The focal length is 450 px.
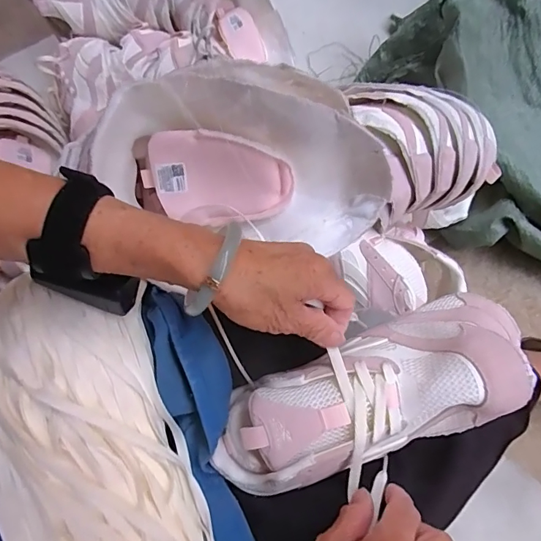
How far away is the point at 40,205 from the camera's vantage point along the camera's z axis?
252 millimetres

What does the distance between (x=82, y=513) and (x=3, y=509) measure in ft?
0.180

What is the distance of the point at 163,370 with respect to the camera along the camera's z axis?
338mm

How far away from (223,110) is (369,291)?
0.289 m

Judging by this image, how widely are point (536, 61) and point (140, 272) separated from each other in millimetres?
664

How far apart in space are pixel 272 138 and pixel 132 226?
0.450 feet

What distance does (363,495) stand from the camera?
322mm

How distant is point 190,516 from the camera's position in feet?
1.051

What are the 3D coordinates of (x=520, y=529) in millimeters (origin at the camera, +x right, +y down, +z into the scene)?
(344, 357, 617)

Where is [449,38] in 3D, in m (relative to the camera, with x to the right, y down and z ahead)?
(0.247, -0.320, 0.618)

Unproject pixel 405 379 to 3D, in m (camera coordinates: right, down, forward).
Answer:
(0.096, 0.078, 0.319)

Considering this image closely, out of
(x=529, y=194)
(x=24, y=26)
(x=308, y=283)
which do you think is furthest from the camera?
(x=24, y=26)

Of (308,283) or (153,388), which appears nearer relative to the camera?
(308,283)

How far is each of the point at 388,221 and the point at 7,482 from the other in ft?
1.511

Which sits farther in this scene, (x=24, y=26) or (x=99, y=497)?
(x=24, y=26)

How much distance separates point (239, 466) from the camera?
0.366m

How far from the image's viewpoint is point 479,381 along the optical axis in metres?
0.303

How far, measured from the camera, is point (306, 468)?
317 millimetres

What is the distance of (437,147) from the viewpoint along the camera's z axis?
1.649 feet

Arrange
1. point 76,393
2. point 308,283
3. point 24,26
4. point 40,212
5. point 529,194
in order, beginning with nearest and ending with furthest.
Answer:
point 40,212
point 308,283
point 76,393
point 529,194
point 24,26

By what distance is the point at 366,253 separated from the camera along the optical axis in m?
0.541

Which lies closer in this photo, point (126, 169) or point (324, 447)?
point (324, 447)

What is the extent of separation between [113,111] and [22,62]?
0.752 m
